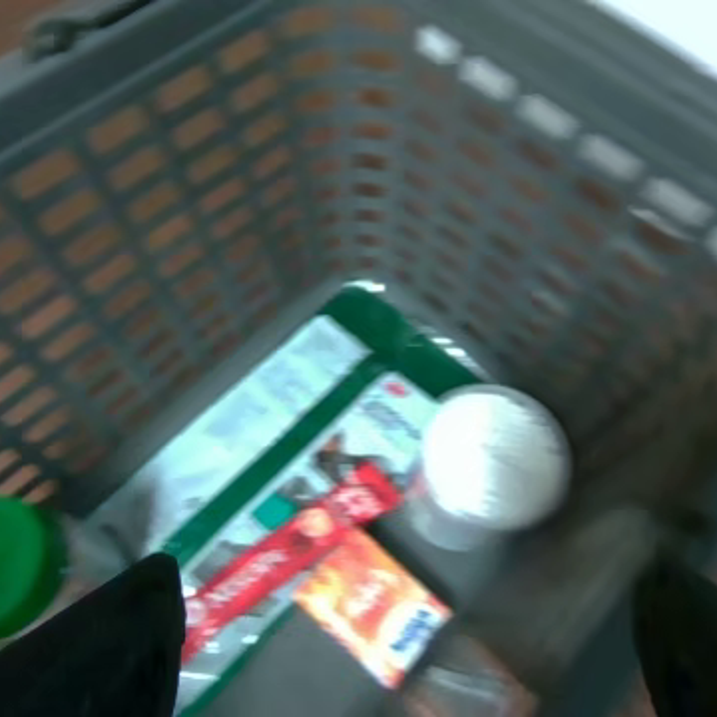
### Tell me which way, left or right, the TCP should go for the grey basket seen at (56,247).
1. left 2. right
1.

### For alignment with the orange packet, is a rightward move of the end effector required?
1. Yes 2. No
2.

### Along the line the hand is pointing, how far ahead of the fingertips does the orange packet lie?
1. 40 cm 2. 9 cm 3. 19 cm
3.

